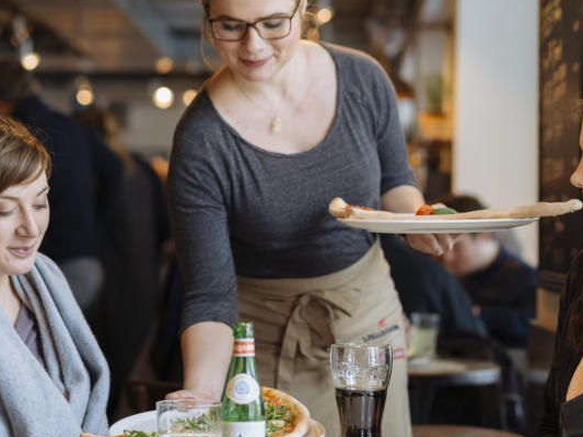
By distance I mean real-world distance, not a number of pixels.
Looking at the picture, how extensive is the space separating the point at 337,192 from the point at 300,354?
367 mm

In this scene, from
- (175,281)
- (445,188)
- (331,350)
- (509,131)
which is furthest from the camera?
(445,188)

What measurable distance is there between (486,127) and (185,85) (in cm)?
1244

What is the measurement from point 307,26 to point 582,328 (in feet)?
3.31

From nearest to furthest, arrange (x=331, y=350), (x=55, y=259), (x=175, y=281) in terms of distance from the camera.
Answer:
(x=331, y=350)
(x=175, y=281)
(x=55, y=259)

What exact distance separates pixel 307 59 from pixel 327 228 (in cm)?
39

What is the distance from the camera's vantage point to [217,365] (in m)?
2.23

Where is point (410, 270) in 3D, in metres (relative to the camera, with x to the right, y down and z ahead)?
(0.48, 0.21, 4.42)

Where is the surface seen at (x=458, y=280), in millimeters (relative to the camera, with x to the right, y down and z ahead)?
(782, 289, 5090)

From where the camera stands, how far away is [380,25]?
12953 mm

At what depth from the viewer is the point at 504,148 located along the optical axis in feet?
21.5

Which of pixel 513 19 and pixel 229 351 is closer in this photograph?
pixel 229 351

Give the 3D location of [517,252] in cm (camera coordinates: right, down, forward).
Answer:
(118, 18, 569)

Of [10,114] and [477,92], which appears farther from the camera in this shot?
[477,92]

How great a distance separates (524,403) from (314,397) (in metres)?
2.33

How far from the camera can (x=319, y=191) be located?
7.66ft

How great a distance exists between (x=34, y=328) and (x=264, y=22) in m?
0.75

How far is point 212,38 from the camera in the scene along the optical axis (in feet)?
7.27

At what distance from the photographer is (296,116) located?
7.79ft

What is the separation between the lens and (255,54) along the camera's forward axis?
2.16m

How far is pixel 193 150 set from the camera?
2.33m

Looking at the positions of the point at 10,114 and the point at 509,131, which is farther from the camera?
the point at 509,131

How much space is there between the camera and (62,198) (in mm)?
4875
